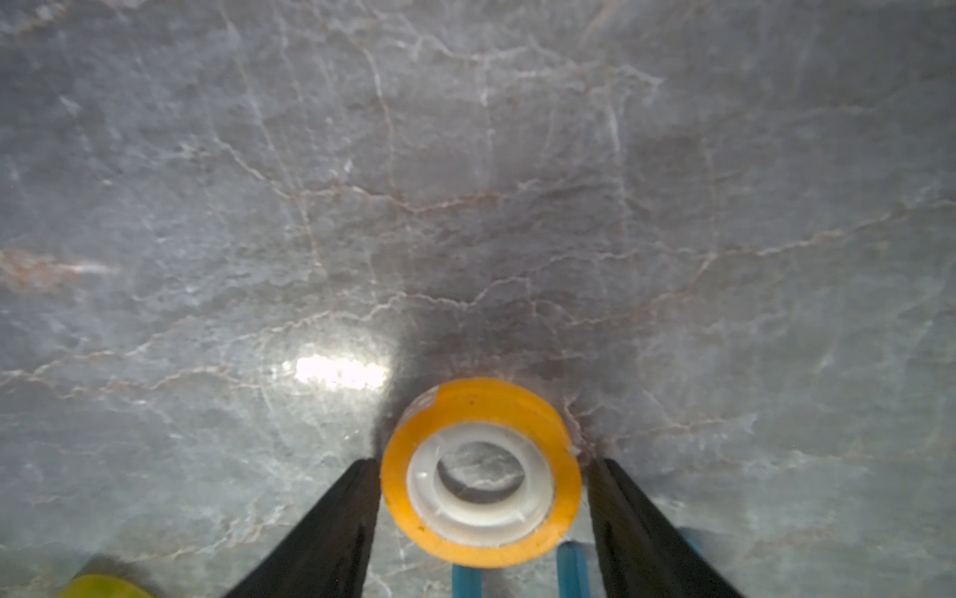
horizontal and vertical fingertip correction for the orange tape roll at (479, 409): Left: 1 mm; up: 26 mm
camera-to-orange tape roll at (479, 409) distance: 83 mm
